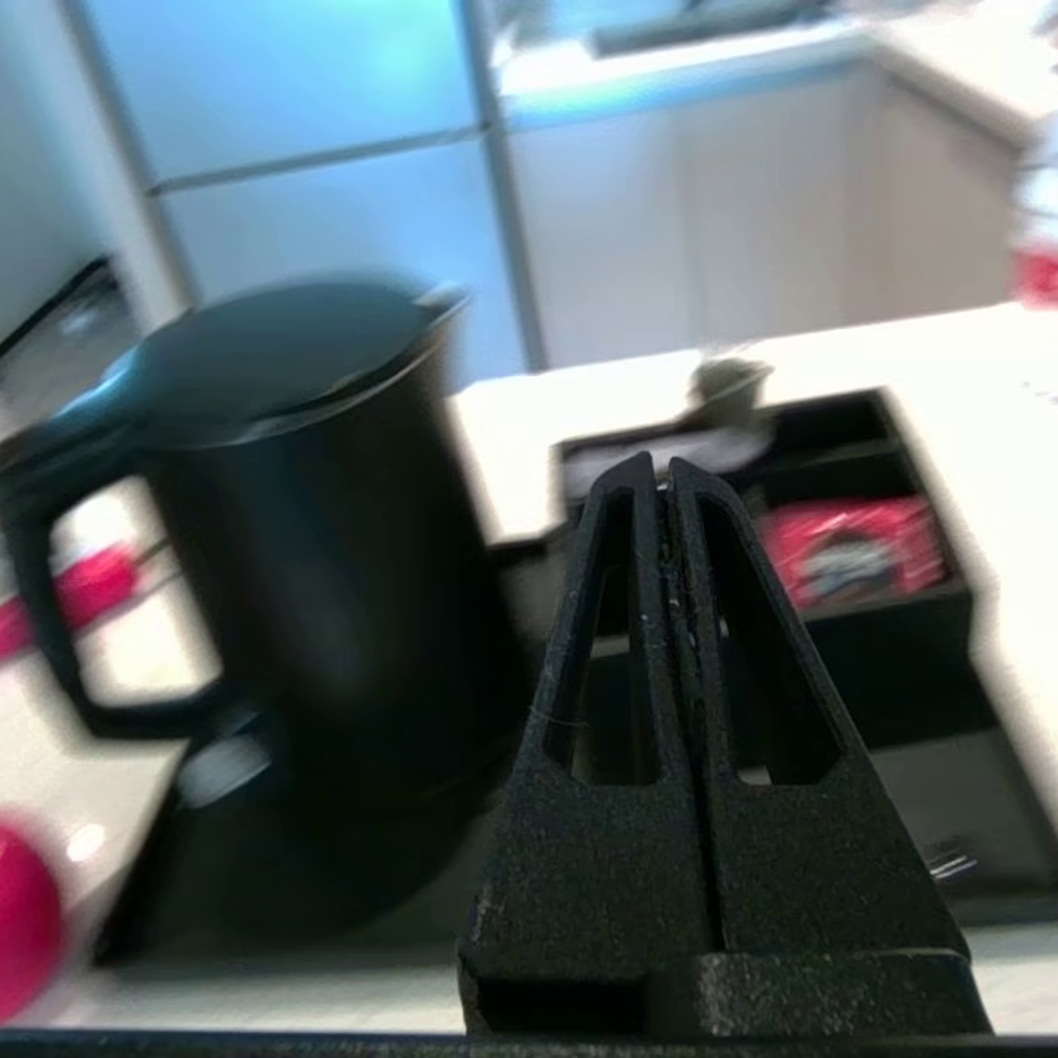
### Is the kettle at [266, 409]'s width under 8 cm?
No

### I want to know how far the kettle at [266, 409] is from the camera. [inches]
12

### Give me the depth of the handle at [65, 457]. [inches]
12

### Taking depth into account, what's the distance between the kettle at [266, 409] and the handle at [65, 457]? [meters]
0.07

